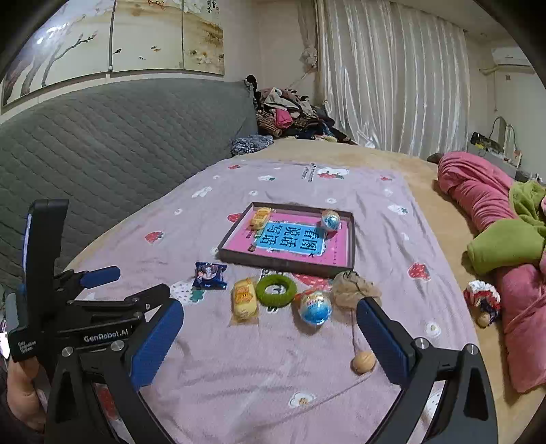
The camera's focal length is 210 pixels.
The distance between the lens and point 357,186 is 75.4 centimeters.
From where the picture was taken, point 419,114 is about 182.1 centimeters away.
From where the picture was taken, point 179,183 is about 96.1 centimeters away.
The range from the camera to point 283,103 is 177.6 centimeters.
The estimated distance from point 283,103 to point 357,186 is 154.2 centimeters.
distance from point 419,114 to point 179,183 is roughly 283.2 centimeters
The estimated depth of point 258,187 from the camera is 77.6 centimeters.
